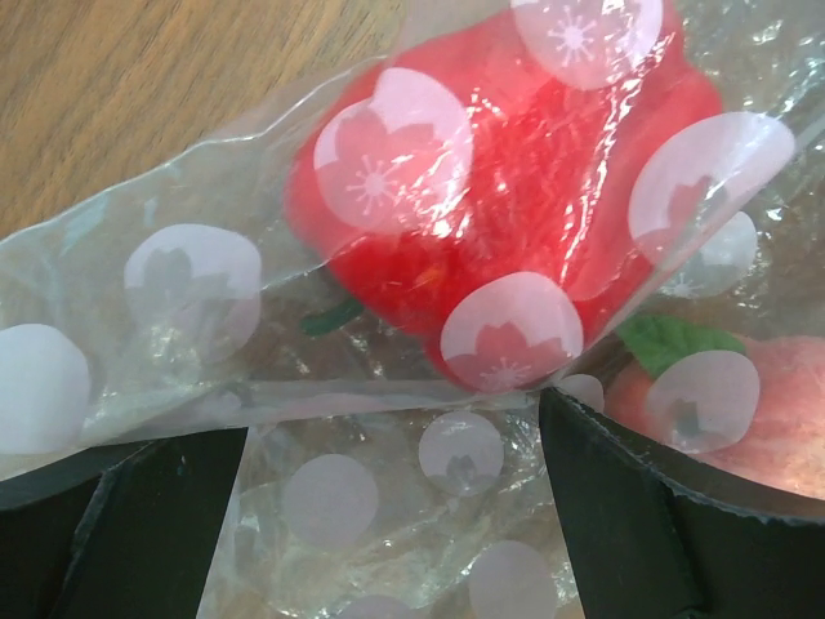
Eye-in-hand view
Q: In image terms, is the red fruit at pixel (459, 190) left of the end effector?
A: no
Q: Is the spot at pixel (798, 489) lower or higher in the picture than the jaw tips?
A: lower
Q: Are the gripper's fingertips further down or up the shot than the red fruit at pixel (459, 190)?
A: down
